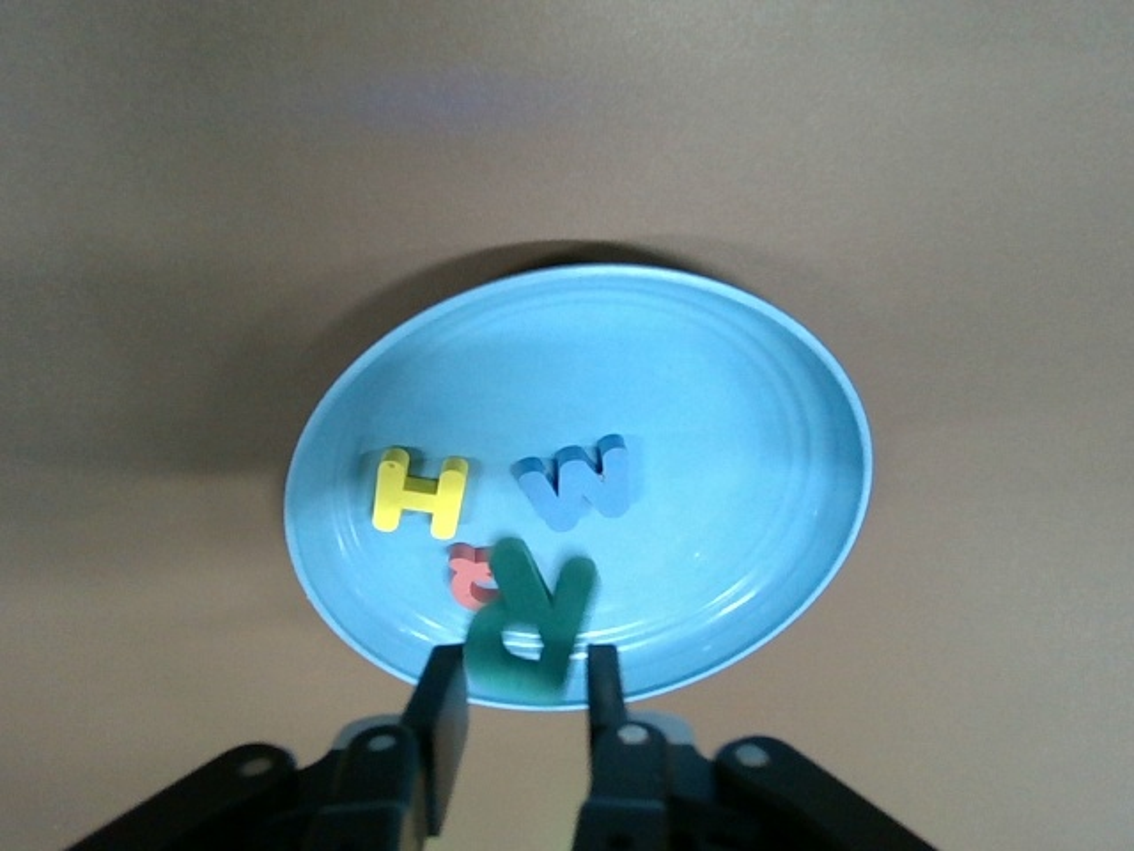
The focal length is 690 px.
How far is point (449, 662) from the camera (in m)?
0.149
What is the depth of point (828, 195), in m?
0.199
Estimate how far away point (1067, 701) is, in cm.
37.9
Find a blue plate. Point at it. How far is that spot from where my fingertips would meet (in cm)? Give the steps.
Where the fingertips would meet: at (525, 678), depth ≈ 16.4 cm
Blue plate: at (737, 417), depth ≈ 23.2 cm
Ahead = object depth - fingertip depth = 23.2 - 16.4 = 6.8 cm
Right of the fingertips ≈ 6.7 cm
Down from the fingertips ≈ -6.3 cm
Distance = √(ahead² + right² + down²) = √(6.8² + 6.7² + (-6.3)²) = 11.4 cm
